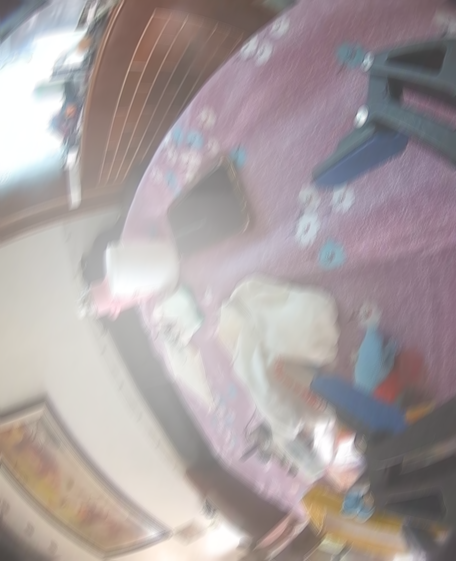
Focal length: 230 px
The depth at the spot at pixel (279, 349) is 19.6 cm.
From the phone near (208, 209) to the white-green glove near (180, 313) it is 17.4 cm.
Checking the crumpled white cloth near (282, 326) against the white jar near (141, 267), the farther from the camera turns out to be the white jar.
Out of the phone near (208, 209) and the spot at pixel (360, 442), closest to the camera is the spot at pixel (360, 442).
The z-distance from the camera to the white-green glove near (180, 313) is 34.8 cm.
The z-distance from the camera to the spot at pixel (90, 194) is 112.9 cm.
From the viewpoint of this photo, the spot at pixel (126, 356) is 139.1 cm away.
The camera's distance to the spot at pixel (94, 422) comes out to 127.8 cm.
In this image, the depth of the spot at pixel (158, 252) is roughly 33.7 cm.
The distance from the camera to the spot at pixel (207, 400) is 48.1 cm.
